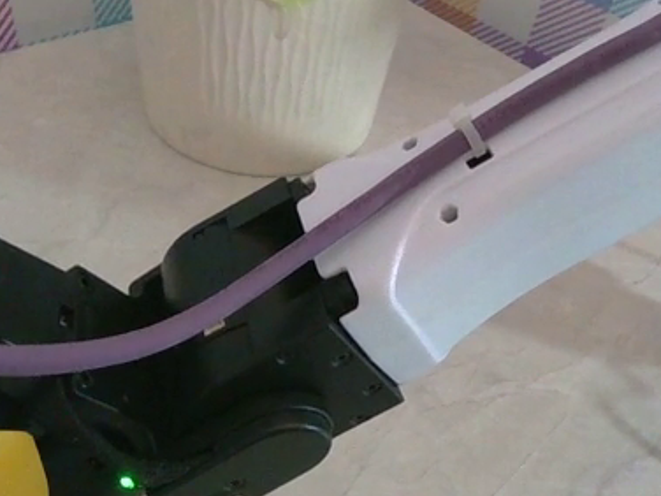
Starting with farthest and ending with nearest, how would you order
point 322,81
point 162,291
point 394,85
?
point 394,85, point 322,81, point 162,291

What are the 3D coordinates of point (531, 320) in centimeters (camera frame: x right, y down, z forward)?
(15.6, 5.6, 52.7)

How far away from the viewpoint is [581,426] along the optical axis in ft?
1.52

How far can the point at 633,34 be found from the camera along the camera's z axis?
0.647 ft

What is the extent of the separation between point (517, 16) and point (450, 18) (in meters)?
0.11

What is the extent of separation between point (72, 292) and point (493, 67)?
2.271ft

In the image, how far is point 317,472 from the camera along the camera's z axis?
42.0 cm

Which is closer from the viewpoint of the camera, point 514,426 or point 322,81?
point 514,426

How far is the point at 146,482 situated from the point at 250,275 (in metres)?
0.07

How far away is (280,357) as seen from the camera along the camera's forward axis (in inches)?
7.92

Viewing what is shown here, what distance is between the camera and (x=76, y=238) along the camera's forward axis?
529mm

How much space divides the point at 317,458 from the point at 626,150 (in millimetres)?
130

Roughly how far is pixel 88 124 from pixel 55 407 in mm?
481

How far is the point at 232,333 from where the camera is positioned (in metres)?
0.21

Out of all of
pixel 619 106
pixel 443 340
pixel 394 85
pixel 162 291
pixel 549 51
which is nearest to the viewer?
pixel 619 106

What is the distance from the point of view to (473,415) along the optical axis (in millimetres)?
460

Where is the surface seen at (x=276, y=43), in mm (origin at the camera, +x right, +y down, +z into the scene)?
(-39, -151, 503)

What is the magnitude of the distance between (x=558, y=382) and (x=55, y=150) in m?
0.45

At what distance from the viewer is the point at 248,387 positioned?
207 mm

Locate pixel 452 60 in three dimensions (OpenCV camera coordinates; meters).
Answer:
(0.147, -0.225, 0.808)

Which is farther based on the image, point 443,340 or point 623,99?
point 443,340

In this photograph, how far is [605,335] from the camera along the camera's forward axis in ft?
1.73
